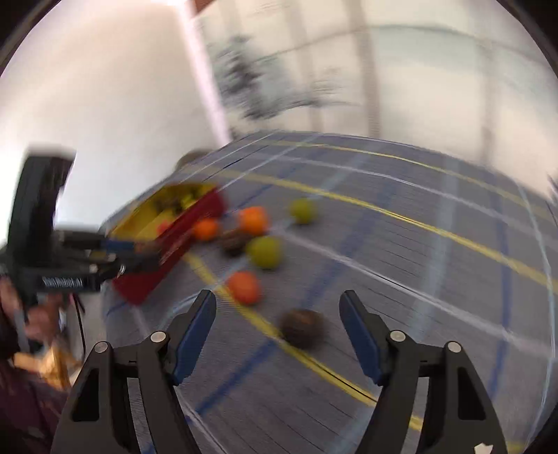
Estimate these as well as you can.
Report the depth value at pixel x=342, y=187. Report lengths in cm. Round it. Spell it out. Thirty-five centimetres
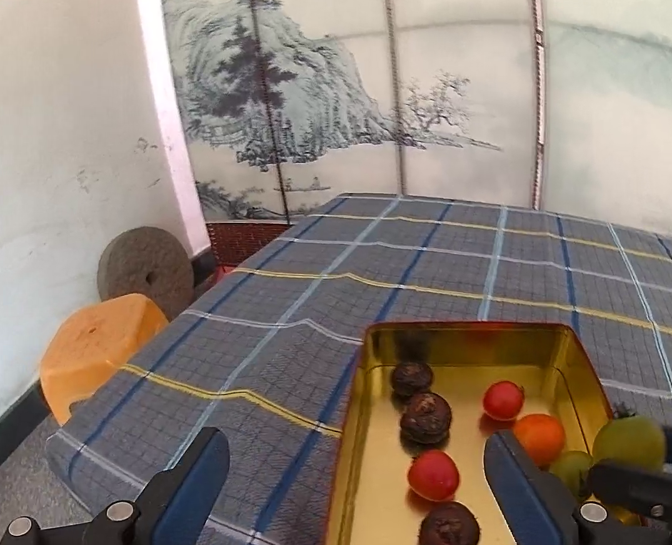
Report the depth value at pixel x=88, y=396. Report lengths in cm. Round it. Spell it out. Sixty-eight centimetres
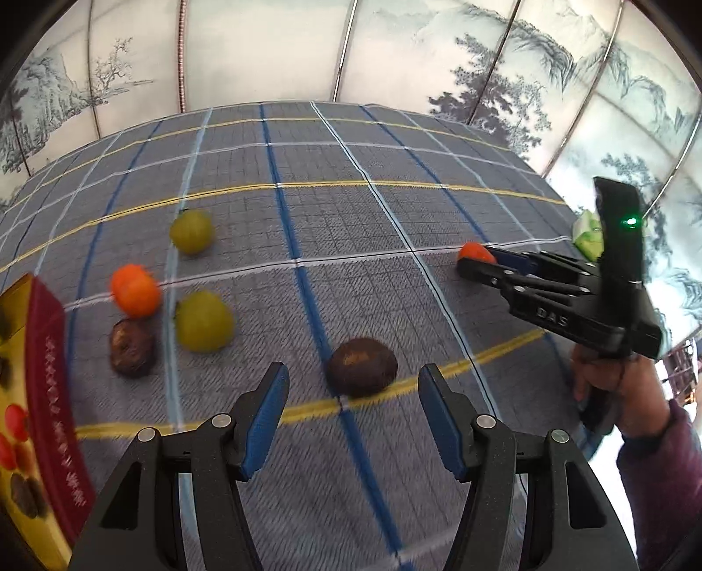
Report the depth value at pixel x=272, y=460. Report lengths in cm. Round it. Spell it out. Thirteen centimetres
